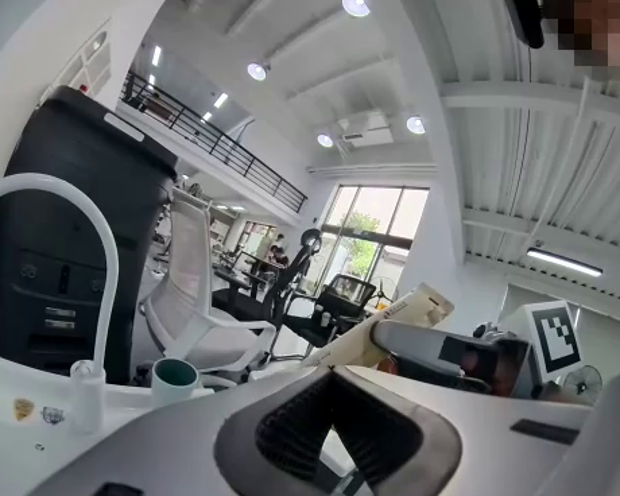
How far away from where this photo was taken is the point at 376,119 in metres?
4.119

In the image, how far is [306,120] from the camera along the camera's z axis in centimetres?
557.0

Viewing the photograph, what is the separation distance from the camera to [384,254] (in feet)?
15.003

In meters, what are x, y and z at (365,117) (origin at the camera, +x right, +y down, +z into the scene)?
(1.224, -3.059, 4.232)

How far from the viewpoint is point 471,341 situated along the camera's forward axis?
112 millimetres

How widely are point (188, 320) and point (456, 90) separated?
2022 mm

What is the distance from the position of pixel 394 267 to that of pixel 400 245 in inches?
20.82

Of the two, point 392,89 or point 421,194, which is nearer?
point 392,89

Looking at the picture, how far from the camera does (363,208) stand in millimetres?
5274

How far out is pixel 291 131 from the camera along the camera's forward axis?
223.79 inches

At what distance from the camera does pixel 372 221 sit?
16.335ft

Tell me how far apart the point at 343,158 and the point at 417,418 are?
609.8 cm

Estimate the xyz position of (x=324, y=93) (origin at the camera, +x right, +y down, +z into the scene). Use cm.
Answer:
(25.4, -373.0, 431.9)

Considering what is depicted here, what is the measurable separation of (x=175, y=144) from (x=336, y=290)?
4.695m

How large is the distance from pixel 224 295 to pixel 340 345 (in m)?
1.252

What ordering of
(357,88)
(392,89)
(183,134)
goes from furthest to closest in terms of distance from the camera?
(183,134), (357,88), (392,89)

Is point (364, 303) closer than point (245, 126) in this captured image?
Yes

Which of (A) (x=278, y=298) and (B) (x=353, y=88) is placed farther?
(B) (x=353, y=88)

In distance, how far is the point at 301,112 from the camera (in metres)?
5.264

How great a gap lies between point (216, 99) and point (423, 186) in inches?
226.33

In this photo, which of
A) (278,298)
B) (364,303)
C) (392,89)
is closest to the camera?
(278,298)

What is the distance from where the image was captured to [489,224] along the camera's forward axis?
6.681ft

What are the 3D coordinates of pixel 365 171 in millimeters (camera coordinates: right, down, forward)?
(1457, -2064, 5173)
